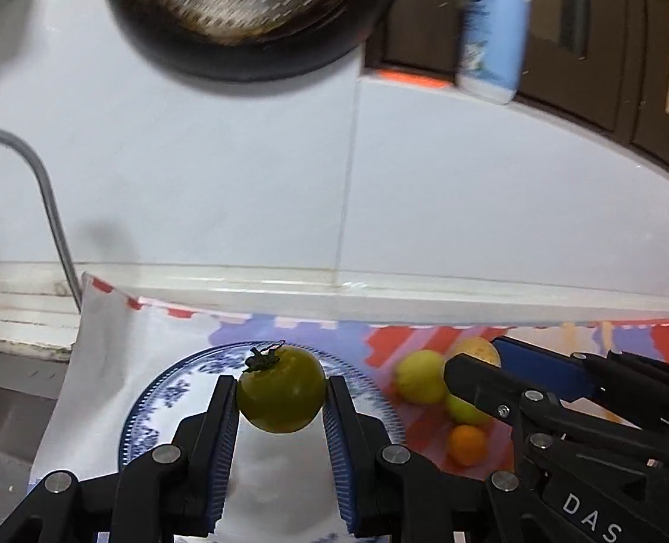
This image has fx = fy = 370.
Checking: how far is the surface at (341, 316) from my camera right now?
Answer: 37.5 cm
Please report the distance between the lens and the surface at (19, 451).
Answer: 20.8 cm
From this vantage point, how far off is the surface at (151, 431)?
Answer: 23.6 cm
